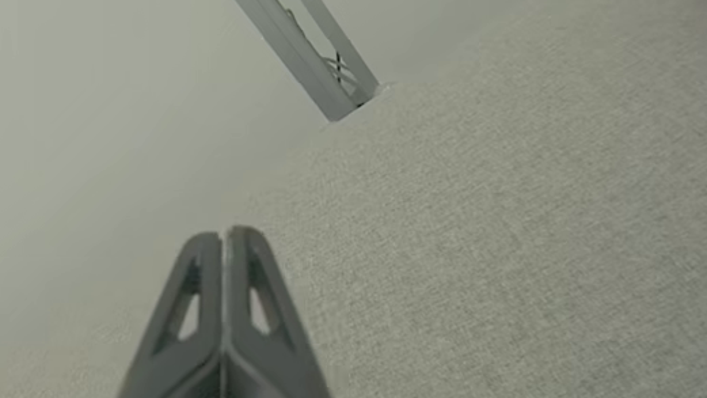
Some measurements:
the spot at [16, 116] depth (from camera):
701 millimetres
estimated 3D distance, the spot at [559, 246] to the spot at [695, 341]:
59 millimetres
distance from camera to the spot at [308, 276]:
328 millimetres
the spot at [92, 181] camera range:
754 millimetres
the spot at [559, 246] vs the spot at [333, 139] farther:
the spot at [333, 139]
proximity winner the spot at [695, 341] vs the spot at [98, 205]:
the spot at [695, 341]
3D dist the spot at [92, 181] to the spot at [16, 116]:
115 millimetres
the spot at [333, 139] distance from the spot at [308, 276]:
144 millimetres
